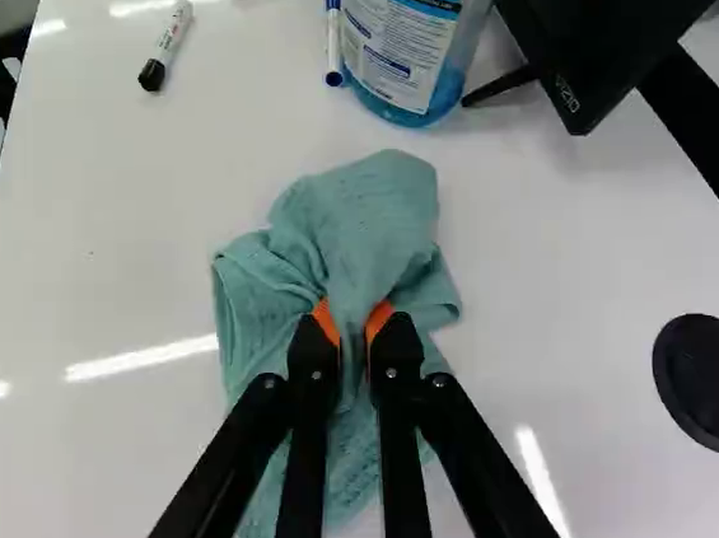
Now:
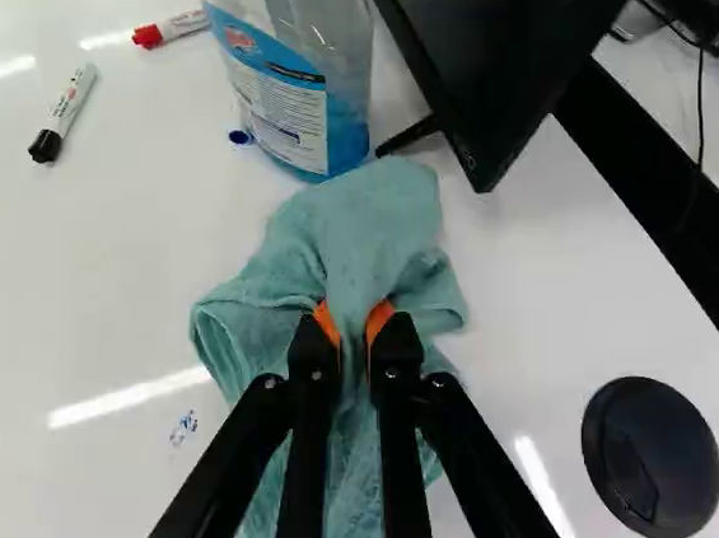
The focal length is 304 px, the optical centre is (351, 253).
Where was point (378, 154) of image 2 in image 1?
[463, 105]
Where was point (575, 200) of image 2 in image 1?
[652, 159]
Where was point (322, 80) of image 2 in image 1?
[458, 9]
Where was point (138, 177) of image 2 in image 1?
[239, 109]
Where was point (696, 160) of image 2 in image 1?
out of view
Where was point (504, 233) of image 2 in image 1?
[585, 183]
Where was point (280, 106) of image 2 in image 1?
[403, 37]
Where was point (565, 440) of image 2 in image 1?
[641, 363]
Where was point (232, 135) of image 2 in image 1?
[328, 77]
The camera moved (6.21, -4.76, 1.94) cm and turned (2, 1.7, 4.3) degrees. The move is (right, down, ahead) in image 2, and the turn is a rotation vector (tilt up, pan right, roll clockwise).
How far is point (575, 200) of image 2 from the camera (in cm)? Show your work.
In image 1: (652, 159)
Lens distortion: too large to triangulate
Estimated depth: about 24.9 cm
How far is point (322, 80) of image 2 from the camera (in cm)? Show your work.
In image 1: (458, 9)
Lens distortion: small
Without the rotation = (458, 9) rotated by (-2, -1.7, -4.3) degrees = (428, 21)
Disparity in x = 428 - 322 = 106 px
Pixels from centre = 428 - 351 = 77 px
Depth = (focal length * move right - pixels from centre * move ahead) / disparity = (304 * 6.21 - 77 * 1.94) / 106 = (1887.84 - 149.38) / 106 = 1738.46 / 106 = 16.4 cm
